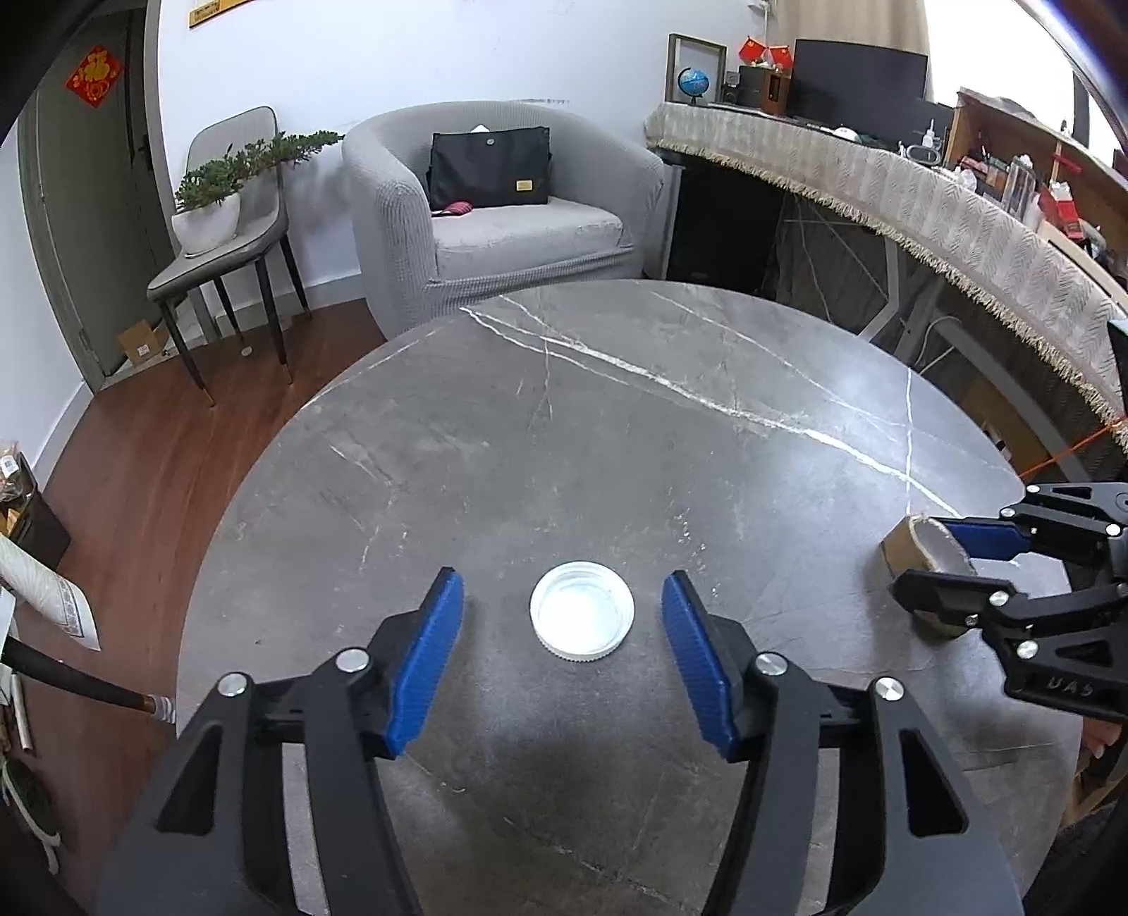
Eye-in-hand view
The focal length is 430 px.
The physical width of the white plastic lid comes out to 3.2 centimetres.
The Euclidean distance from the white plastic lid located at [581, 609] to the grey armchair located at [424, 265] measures 80.6 centimetres.
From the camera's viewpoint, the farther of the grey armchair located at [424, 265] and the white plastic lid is the grey armchair.
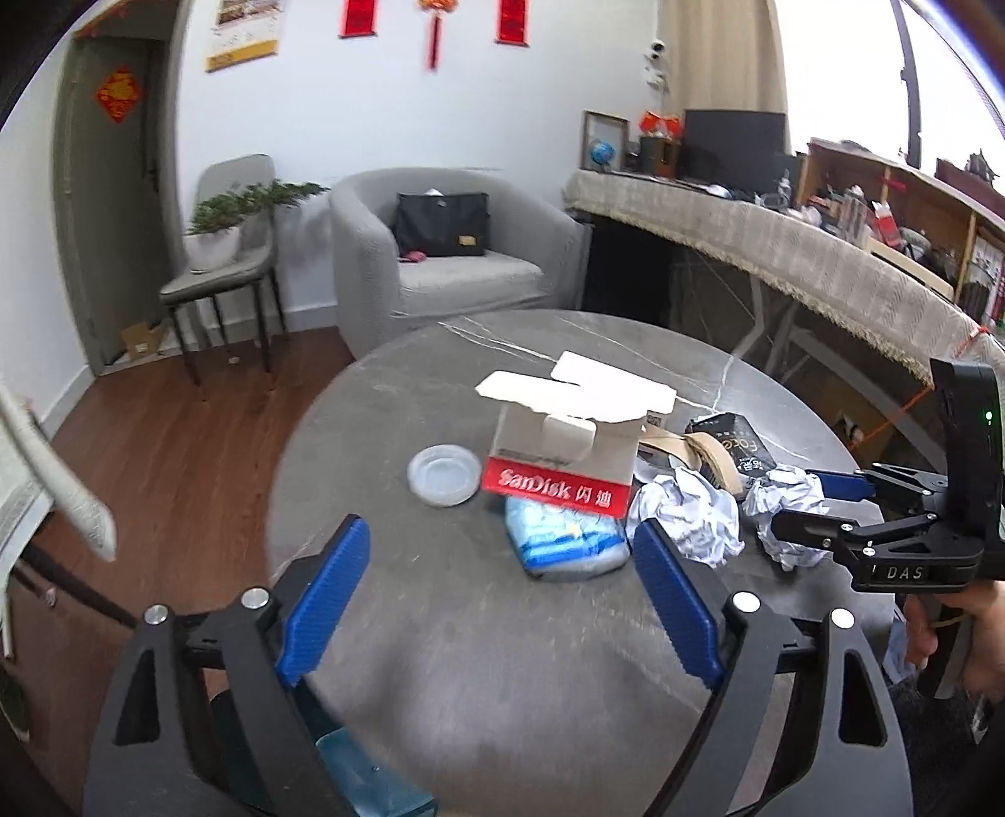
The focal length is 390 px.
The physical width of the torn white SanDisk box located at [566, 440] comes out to 7.5 centimetres.
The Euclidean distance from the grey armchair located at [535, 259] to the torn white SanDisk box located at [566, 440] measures 111.9 centimetres.
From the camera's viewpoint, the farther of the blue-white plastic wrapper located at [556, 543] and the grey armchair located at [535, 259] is the grey armchair.
